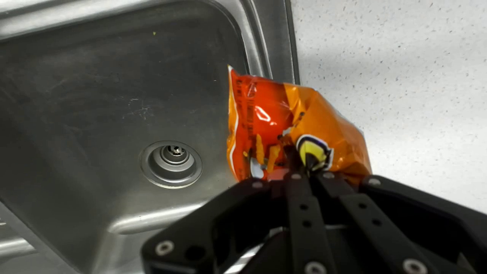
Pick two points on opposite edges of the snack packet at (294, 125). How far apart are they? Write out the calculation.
Actual span ~ 7.1 cm
Edge pixels: (228, 124), (354, 126)
Span in pixels = sqrt((354 - 228)**2 + (126 - 124)**2) = 126 px
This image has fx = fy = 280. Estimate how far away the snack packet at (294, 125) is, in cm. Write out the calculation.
Depth = focal length * actual span / span in pixels = 280 * 7.1 / 126 = 15.8 cm
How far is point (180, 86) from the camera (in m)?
0.429
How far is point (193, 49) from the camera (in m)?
0.396
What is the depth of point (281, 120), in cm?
15.2
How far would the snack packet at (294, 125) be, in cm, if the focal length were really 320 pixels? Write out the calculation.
Depth = focal length * actual span / span in pixels = 320 * 7.1 / 126 = 18.0 cm
